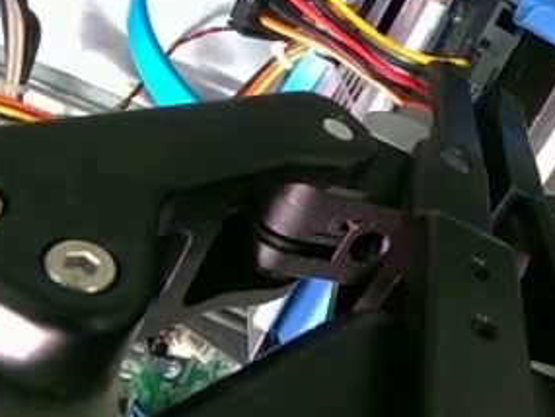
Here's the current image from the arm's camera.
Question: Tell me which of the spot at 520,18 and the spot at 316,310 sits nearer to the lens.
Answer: Pretty sure it's the spot at 520,18.

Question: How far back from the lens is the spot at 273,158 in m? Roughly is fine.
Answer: The spot at 273,158 sits about 0.10m away.

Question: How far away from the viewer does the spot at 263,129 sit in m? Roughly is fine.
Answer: 0.10m or so.

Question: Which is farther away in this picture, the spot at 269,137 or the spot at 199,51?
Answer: The spot at 199,51, I'd say.

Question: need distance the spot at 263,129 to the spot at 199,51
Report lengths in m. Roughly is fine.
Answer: Just about 0.21m.

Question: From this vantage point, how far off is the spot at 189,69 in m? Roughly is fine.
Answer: Roughly 0.31m.

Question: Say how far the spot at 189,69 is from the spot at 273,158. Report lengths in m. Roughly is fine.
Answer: roughly 0.22m

